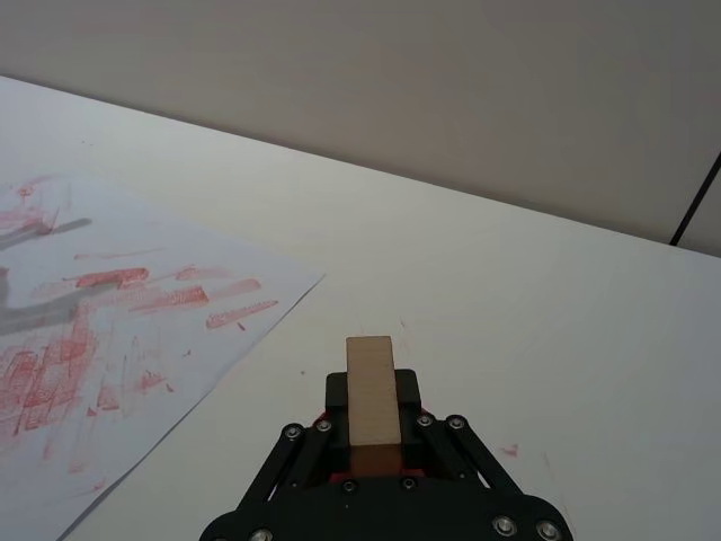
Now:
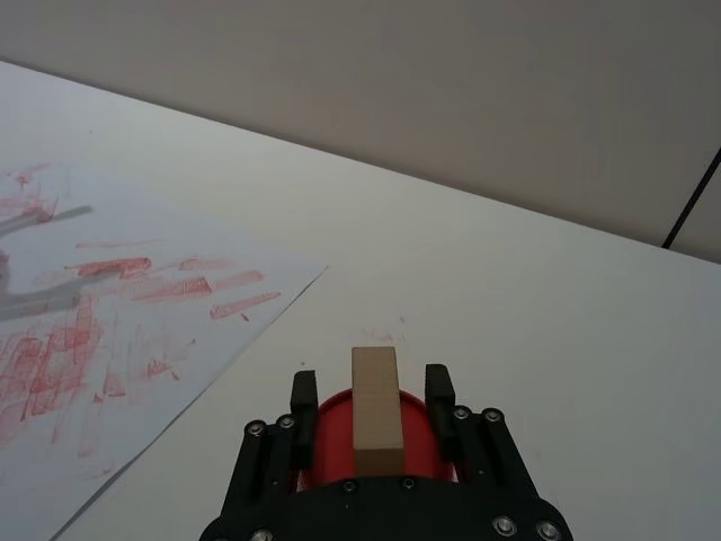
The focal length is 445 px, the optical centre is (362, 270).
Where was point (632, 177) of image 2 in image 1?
[636, 175]
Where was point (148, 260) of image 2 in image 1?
[145, 271]
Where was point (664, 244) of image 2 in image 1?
[671, 241]
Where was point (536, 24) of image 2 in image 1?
[533, 22]
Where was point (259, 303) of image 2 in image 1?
[256, 312]
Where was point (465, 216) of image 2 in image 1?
[466, 219]
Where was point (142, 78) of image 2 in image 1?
[142, 88]
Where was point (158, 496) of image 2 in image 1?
[150, 512]
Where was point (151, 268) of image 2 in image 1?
[148, 279]
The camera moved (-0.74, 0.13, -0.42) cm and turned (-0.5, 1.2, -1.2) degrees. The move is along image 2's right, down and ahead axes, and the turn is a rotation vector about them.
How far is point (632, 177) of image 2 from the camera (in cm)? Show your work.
In image 1: (636, 175)
Lens distortion: small
With the camera's turn undone = (636, 175) rotated by (0.5, -1.2, 1.2) degrees = (626, 178)
Disparity in x = 626 − 632 = -6 px, too small to triangulate
Depth ≈ 34.0 cm
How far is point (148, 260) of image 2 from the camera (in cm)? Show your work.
In image 1: (145, 271)
Lens distortion: small
With the camera's turn undone = (145, 271) rotated by (0.5, -1.2, 1.2) degrees = (133, 262)
Disparity in x = 133 − 148 = -15 px
Pixels from centre = 133 − 362 = -229 px
Depth = (focal length × move right − pixels from centre × move ahead) / disparity = (445 × (-0.74) − (-229) × (-0.42)) / (-15) = (-329.3 − 96.18) / (-15) = -425.48 / (-15) = 28.4 cm
